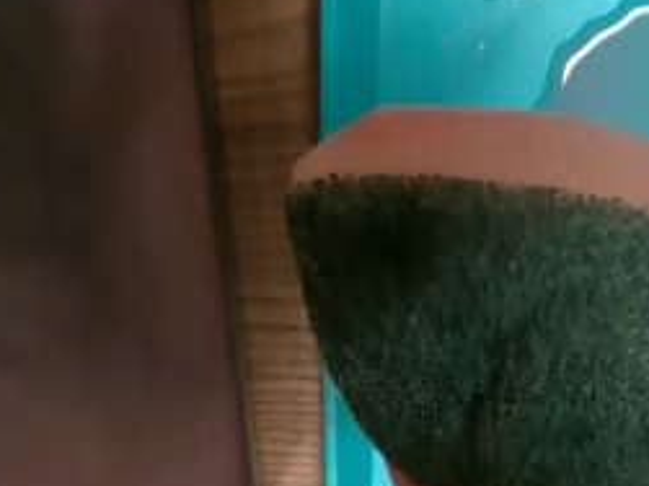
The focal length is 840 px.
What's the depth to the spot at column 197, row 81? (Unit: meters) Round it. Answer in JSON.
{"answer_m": 0.24}
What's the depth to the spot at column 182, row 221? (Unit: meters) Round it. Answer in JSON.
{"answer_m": 0.26}
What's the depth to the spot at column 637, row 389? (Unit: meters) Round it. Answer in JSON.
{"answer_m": 0.07}
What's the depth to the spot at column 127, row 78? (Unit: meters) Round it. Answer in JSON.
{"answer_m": 0.25}
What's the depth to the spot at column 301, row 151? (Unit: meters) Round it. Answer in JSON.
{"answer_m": 0.25}
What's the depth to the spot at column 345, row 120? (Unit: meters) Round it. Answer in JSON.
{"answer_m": 0.24}
